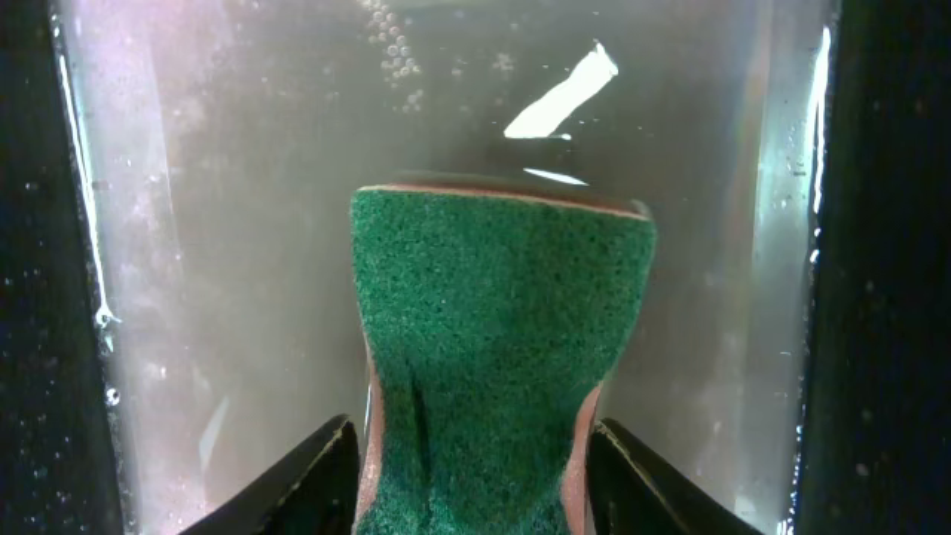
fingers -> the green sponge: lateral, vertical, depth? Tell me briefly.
Travel 5 mm to the right, 35 mm up and 4 mm forward.
